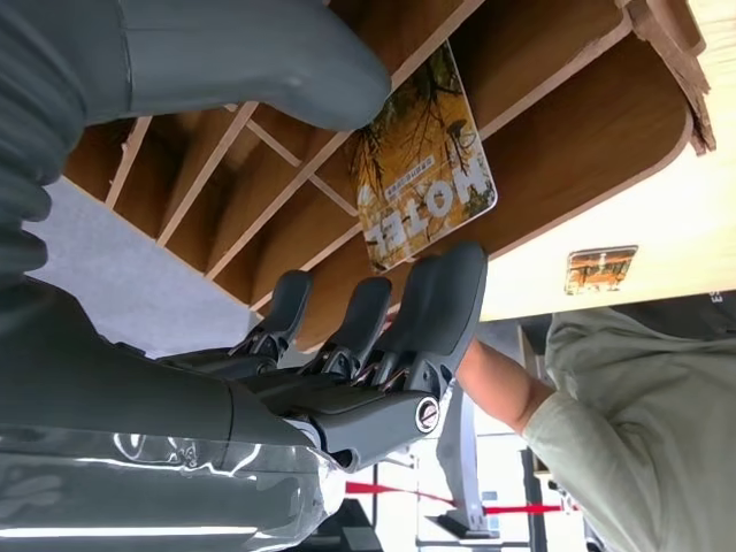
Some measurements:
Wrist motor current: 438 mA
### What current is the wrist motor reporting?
The wrist motor is reporting 438 mA.

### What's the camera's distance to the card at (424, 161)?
Roughly 145 mm from the viewpoint.

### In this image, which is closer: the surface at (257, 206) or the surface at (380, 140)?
Pretty sure it's the surface at (380, 140).

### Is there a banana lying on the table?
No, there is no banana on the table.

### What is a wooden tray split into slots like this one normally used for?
It is normally used to keep small items sorted and stored separately.

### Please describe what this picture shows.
A dark robotic hand reaches over a wooden organizer holding a hotel card printed with autumn trees, with a smaller printed card on the pale tabletop and a person's arm nearby.

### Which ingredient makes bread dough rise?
Yeast

